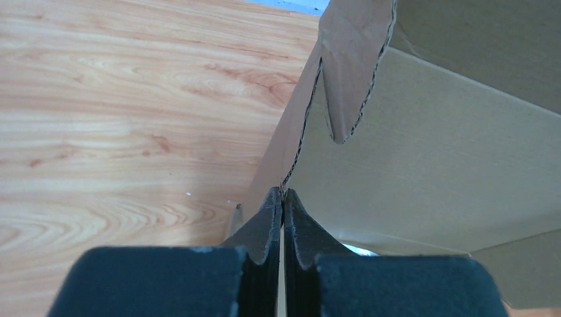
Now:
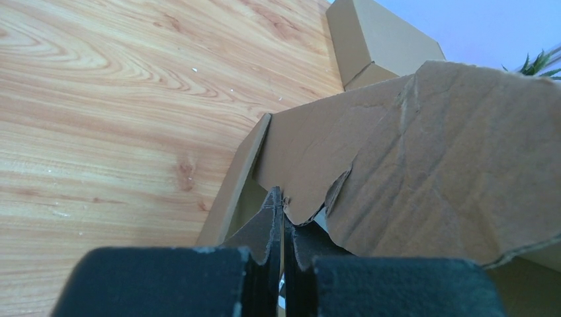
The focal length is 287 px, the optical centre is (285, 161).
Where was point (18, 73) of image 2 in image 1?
[35, 269]
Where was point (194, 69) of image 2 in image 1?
[188, 193]
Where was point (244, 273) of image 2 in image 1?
on the gripper
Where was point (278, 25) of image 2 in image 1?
[274, 88]
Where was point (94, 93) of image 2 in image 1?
hidden
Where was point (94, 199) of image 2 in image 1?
out of view
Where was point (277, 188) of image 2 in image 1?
on the gripper
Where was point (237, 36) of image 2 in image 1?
[228, 128]
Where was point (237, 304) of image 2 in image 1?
on the gripper
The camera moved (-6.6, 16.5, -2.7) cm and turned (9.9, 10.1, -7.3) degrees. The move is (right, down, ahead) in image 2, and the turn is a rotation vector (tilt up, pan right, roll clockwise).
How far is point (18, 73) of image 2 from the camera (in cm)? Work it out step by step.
Same point in image 1: (35, 269)
Lens distortion: small
Corrected for the turn = (35, 269) rotated by (-9.9, -10.1, 7.3) degrees = (-122, 314)
Parallax in y = 314 - 73 = 241 px
Pixels from centre = 314 - 161 = 153 px
Depth = (focal length × move down - pixels from centre × move ahead) / parallax = (287 × 16.5 - 153 × (-2.7)) / 241 = (4735.5 - (-413.1)) / 241 = 5148.6 / 241 = 21.4 cm
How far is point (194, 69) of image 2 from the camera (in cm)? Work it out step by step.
Same point in image 1: (188, 193)
Lens distortion: small
Corrected for the turn = (188, 193) rotated by (-9.9, -10.1, 7.3) degrees = (116, 232)
Parallax in y = 232 - 69 = 163 px
Pixels from centre = 232 - 161 = 71 px
Depth = (focal length × move down - pixels from centre × move ahead) / parallax = (287 × 16.5 - 71 × (-2.7)) / 163 = (4735.5 - (-191.7)) / 163 = 4927.2 / 163 = 30.2 cm
